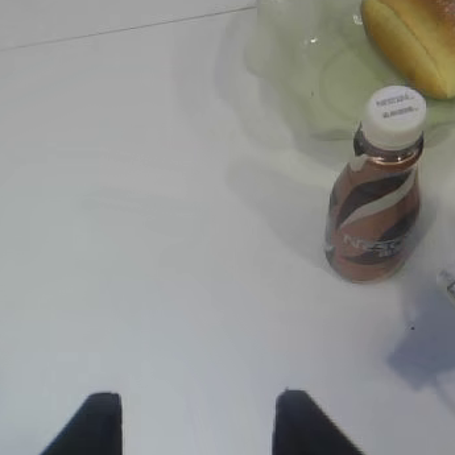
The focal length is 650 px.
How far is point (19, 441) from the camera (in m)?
0.457
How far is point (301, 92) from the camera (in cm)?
54.7
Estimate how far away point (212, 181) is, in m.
0.528
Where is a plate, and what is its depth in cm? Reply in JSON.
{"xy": [310, 48], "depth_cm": 56.5}
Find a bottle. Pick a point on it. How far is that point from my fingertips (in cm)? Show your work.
Where the fingertips would meet: at (196, 438), depth ≈ 12.0 cm
Bottle: at (375, 199), depth ≈ 38.2 cm
Forward = object depth - fingertip depth = 38.2 - 12.0 = 26.2 cm
Right of the fingertips ≈ 11.0 cm
Down from the fingertips ≈ -7.2 cm
Total distance = √(forward² + right² + down²) = √(26.2² + 11.0² + (-7.2)²) = 29.3 cm
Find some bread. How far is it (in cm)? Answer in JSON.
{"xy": [418, 24], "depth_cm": 50.0}
